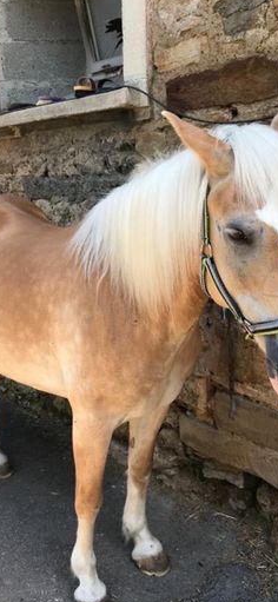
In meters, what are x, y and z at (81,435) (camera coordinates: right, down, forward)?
(-0.22, 0.52, 2.16)

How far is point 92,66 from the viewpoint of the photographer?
4.23 metres

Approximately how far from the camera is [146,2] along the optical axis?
2.83 metres

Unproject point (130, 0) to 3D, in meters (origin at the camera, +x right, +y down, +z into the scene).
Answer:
(-0.05, -1.52, 2.87)

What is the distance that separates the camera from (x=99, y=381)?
2.09 meters

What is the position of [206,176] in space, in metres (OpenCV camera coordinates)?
(0.20, -0.37, 1.67)

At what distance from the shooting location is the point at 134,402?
214 cm

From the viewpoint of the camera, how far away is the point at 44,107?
11.1 ft

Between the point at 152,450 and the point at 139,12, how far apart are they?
215 cm

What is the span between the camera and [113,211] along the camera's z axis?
6.73 ft

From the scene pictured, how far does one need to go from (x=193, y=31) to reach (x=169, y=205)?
131 cm

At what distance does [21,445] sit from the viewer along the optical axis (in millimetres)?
3646

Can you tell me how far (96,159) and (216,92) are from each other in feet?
3.10

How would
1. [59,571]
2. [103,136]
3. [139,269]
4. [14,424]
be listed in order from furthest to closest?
[14,424]
[103,136]
[59,571]
[139,269]

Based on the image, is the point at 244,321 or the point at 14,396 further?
the point at 14,396

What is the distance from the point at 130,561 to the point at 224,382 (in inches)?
37.4

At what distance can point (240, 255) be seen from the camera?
5.08 feet

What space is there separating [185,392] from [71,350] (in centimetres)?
98

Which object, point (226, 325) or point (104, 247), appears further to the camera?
point (226, 325)

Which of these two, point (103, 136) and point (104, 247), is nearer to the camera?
point (104, 247)

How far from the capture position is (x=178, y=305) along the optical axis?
195 centimetres

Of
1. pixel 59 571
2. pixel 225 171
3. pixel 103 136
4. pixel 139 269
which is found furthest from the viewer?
pixel 103 136

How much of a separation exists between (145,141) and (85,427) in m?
1.60
